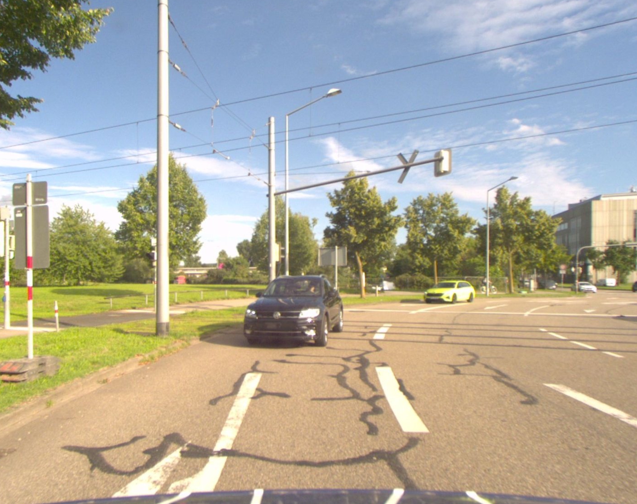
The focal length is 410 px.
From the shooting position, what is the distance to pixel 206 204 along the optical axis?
89.7ft

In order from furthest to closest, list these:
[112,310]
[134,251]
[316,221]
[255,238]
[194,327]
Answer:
1. [316,221]
2. [255,238]
3. [134,251]
4. [112,310]
5. [194,327]

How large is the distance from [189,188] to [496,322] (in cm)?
1938

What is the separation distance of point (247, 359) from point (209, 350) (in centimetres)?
158

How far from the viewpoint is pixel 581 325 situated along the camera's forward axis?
14664 mm

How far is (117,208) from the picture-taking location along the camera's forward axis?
24.2 metres

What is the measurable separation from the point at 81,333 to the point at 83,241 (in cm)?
4034

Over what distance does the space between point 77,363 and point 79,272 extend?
144ft

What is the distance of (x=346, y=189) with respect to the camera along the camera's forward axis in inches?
1187

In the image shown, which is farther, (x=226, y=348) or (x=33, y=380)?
(x=226, y=348)

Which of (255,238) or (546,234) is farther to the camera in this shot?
(546,234)

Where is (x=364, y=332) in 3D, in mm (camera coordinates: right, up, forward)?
(1330, -2493, 12973)

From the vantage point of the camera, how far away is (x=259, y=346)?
31.1ft

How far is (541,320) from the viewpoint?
54.6ft

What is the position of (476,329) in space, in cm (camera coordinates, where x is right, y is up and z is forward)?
(480, -245, 1358)

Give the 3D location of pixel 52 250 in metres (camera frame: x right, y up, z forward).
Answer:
(-29.14, 0.23, 41.70)

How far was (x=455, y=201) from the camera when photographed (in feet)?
124

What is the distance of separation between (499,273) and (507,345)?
2023 inches

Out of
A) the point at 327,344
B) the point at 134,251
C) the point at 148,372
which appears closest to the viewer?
the point at 148,372

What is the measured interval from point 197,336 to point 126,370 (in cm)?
438

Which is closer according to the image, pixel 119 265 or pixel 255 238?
pixel 255 238

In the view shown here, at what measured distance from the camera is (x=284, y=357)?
8.73m

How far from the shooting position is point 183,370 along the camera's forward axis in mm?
7235
